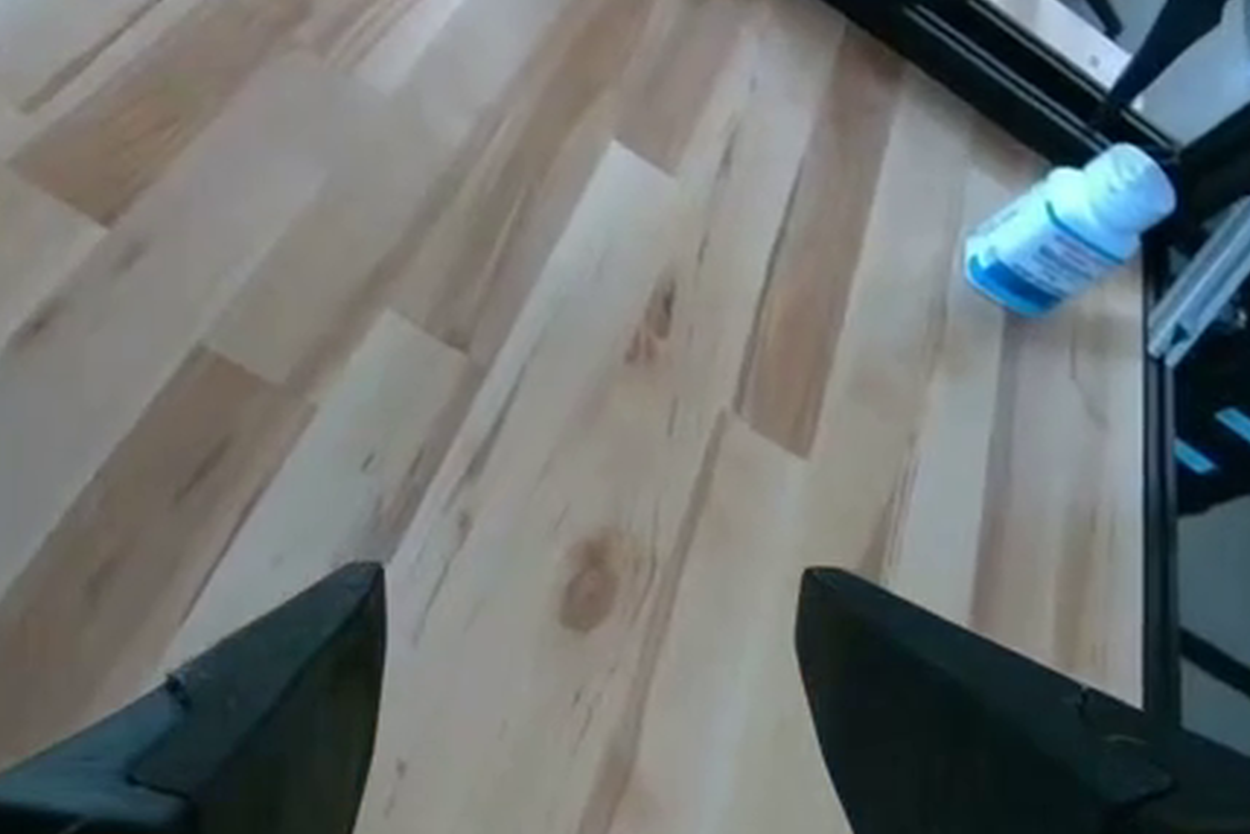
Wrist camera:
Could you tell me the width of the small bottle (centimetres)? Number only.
5.3
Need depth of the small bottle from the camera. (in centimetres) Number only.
44.1
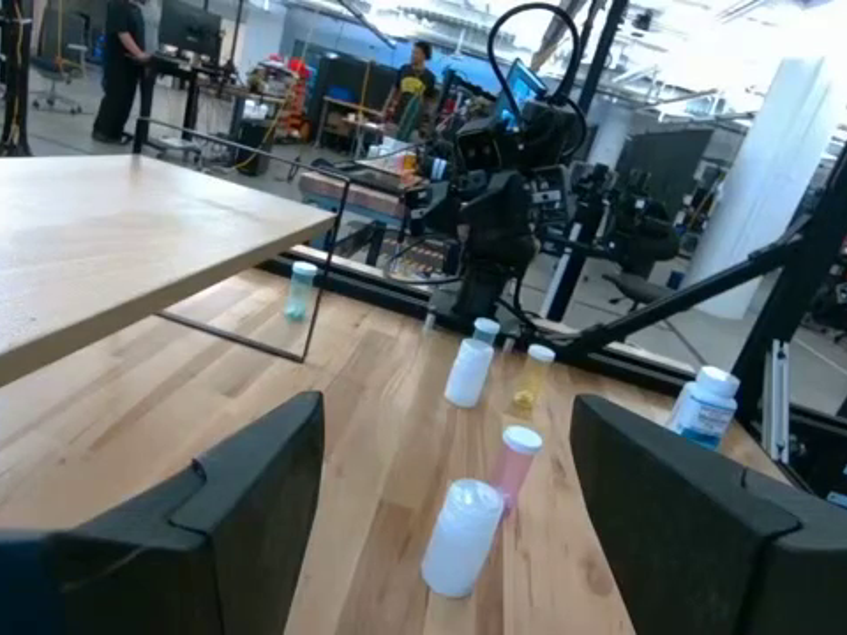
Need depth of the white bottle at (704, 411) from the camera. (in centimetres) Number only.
59.2
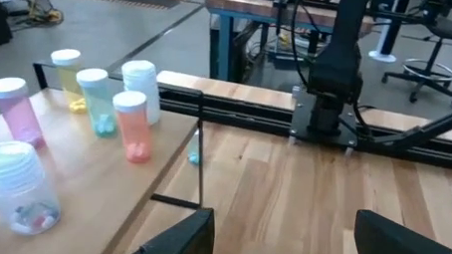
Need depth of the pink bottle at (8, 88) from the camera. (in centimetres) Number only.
26.6
